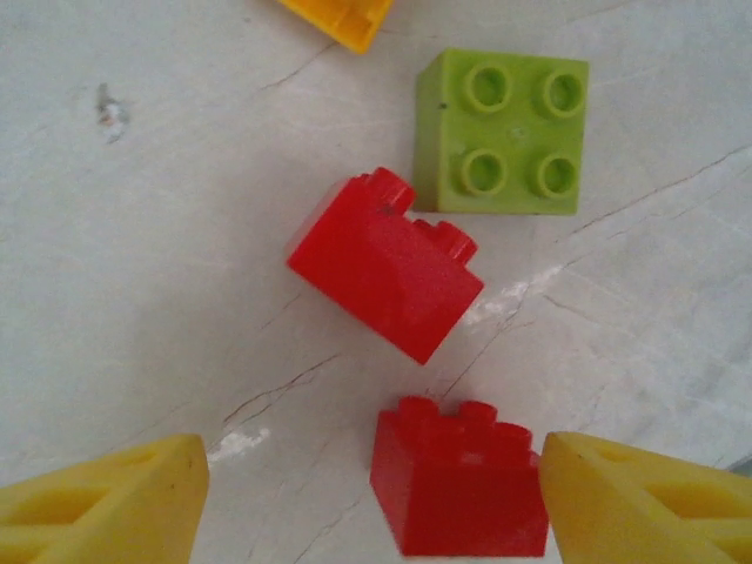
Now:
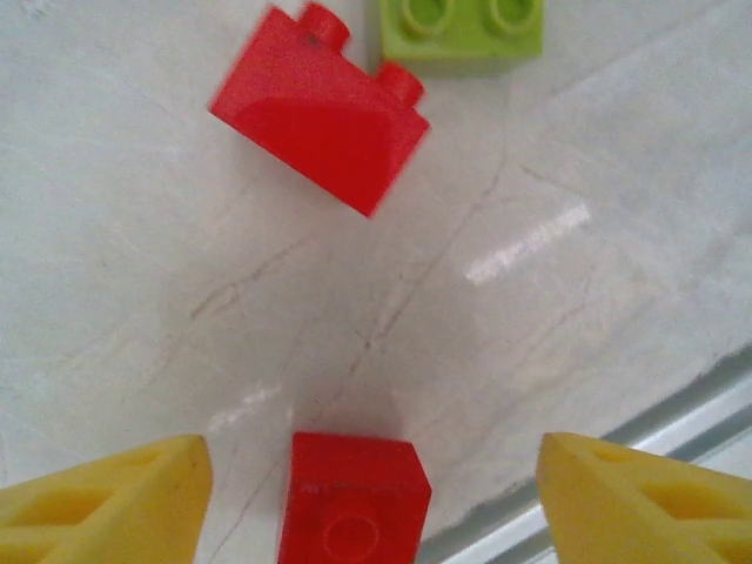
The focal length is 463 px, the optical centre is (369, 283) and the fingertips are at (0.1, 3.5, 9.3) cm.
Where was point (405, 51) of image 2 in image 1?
[459, 207]
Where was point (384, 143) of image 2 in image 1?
[442, 301]
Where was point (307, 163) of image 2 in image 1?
[371, 316]
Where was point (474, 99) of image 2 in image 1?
[504, 233]
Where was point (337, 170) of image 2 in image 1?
[398, 323]
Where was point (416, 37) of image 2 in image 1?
[470, 197]
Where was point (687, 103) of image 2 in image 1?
[690, 245]
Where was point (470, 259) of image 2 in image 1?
[491, 376]
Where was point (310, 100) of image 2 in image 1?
[380, 262]
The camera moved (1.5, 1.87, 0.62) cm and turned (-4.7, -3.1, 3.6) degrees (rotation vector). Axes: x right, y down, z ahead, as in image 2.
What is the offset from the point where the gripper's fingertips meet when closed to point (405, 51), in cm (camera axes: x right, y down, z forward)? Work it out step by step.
Match in image 1: (459, 207)
Lens distortion: small
Without the rotation = (459, 207) rotated by (4.7, 3.1, -3.6) degrees = (481, 160)
Disparity in y = 160 - 51 = 109 px
Pixels from centre = 160 - 283 = -123 px
Depth = (focal length × move down - pixels from centre × move ahead) / disparity = (463 × 1.87 - (-123) × 0.62) / 109 = (865.81 - (-76.26)) / 109 = 942.07 / 109 = 8.6 cm
Right of the camera = (x - centre x) × depth / focal length = (405 - 369) × 8.6 / 463 = 0.7 cm
Down from the camera = (y - centre y) × depth / focal length = (51 - 283) × 8.6 / 463 = -4.3 cm
From the fingertips = (right, down, depth) - fingertips = (0.7, -4.3, 8.6) - (0.1, 3.5, 9.3) = (0.6, -7.8, -0.7) cm
Is that point where the fingertips would close? no
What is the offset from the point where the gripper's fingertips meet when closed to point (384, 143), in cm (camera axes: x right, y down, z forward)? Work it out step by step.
Match in image 1: (442, 301)
Lens distortion: small
Without the rotation = (442, 301) rotated by (4.7, 3.1, -3.6) degrees = (468, 258)
Disparity in y = 258 - 143 = 115 px
Pixels from centre = 258 - 283 = -25 px
Depth = (focal length × move down - pixels from centre × move ahead) / disparity = (463 × 1.87 - (-25) × 0.62) / 115 = (865.81 - (-15.5)) / 115 = 881.31 / 115 = 7.7 cm
Right of the camera = (x - centre x) × depth / focal length = (384 - 369) × 7.7 / 463 = 0.2 cm
Down from the camera = (y - centre y) × depth / focal length = (143 - 283) × 7.7 / 463 = -2.3 cm
From the fingertips = (right, down, depth) - fingertips = (0.2, -2.3, 7.7) - (0.1, 3.5, 9.3) = (0.1, -5.8, -1.6) cm
Is that point where the fingertips would close? no
